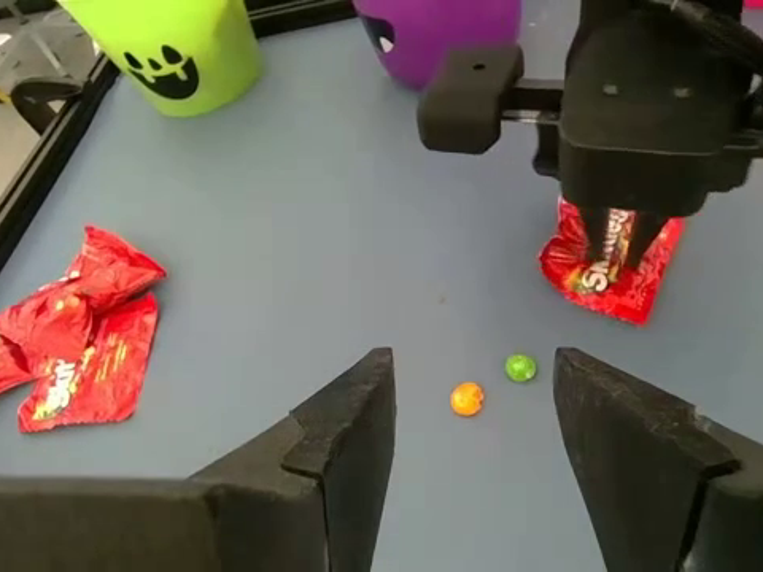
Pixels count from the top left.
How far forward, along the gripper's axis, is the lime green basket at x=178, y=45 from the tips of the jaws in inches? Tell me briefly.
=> Roughly 14.0 in ahead of the tips.
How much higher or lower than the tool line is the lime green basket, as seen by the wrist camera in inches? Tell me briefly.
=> Estimate: 4.0 in up.
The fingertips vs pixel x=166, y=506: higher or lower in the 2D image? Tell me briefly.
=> In the 2D image, the fingertips appear higher than pixel x=166, y=506.
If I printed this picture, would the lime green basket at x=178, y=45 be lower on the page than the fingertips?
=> Nope.
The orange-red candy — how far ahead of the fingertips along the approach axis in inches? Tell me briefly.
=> Close to 4.9 in.
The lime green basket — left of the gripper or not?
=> yep
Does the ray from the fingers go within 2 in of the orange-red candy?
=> nope
